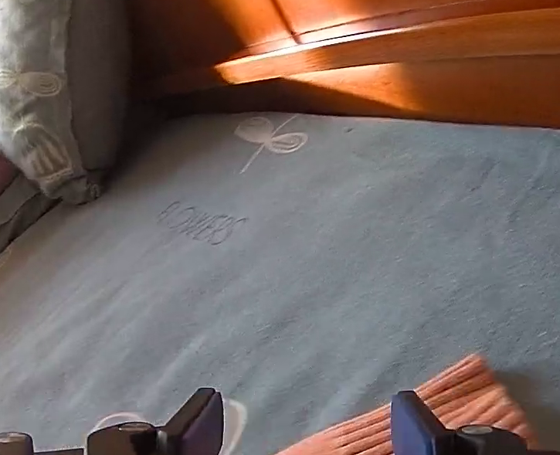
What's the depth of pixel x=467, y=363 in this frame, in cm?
18.1 cm
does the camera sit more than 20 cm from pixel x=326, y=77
Yes
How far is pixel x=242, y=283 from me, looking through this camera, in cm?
33.0 cm
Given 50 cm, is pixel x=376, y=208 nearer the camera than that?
Yes
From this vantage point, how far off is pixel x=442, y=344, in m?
0.210 m
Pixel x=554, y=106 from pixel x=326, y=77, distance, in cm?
20.7 cm
